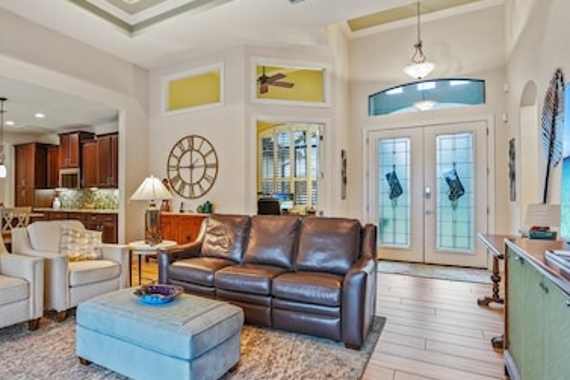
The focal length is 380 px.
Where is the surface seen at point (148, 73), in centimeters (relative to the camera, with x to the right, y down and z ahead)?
(-236, -199, 626)

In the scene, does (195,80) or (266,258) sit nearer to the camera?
(266,258)

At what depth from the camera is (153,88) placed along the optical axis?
6.25m

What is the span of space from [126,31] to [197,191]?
250 centimetres

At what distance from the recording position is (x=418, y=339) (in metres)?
3.26

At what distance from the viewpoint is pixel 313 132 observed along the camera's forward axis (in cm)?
757

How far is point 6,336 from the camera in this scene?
2.69 metres

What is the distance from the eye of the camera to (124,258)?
3733mm

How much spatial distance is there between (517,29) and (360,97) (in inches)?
91.8

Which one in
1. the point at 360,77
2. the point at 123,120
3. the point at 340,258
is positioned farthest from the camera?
the point at 360,77

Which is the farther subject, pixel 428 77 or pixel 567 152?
pixel 428 77

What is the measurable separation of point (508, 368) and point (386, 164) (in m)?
4.59

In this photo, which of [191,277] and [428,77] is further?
[428,77]

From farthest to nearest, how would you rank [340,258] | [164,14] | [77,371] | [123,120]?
[123,120]
[164,14]
[340,258]
[77,371]

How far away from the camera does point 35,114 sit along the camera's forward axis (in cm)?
609

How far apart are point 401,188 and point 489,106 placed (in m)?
1.71

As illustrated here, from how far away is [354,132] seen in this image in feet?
23.1

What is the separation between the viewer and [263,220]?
3.90 m

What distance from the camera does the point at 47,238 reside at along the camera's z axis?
11.3 ft

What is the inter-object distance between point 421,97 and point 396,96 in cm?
37

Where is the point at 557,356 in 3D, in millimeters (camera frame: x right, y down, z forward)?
(1016, 642, 1656)

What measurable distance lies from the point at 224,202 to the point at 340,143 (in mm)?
2077

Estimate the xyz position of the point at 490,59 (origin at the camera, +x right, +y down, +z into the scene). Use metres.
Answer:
(2.96, -1.93, 6.33)
